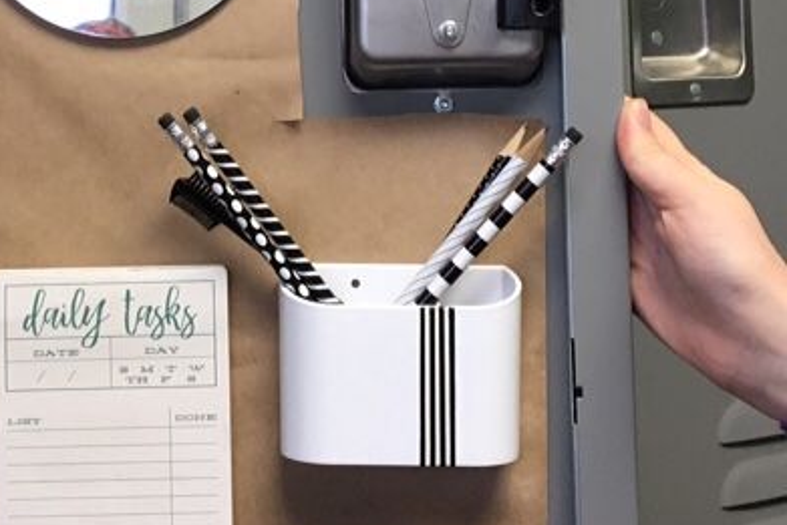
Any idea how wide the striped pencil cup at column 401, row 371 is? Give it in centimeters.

~10.7 cm

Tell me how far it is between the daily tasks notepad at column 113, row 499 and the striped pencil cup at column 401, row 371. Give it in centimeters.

~14.9 cm

